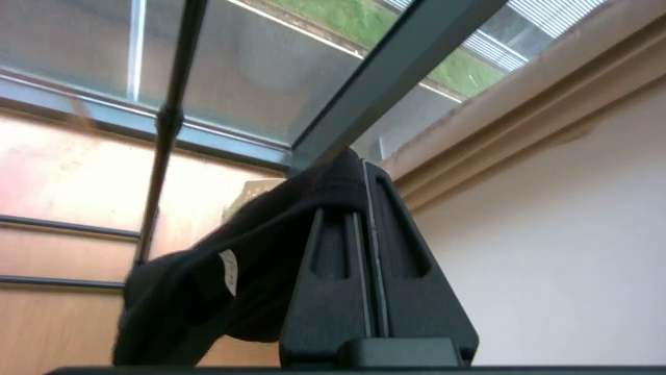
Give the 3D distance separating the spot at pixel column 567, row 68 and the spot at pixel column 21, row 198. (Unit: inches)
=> roughly 47.3 inches
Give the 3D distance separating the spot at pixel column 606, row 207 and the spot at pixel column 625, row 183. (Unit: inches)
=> roughly 2.1 inches
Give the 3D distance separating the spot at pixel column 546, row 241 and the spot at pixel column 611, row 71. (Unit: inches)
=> roughly 13.4 inches
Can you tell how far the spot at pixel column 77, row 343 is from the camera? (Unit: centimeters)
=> roughly 80.3 centimeters
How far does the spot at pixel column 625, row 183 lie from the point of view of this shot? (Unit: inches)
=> roughly 23.8 inches
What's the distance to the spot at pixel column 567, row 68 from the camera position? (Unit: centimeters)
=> roughly 56.8 centimeters
